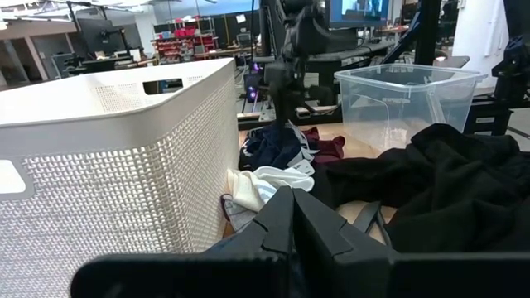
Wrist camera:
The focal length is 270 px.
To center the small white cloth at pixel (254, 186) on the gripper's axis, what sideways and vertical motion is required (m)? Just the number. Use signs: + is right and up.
(-0.027, -0.106)
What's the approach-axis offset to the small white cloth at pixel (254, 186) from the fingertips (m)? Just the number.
0.215
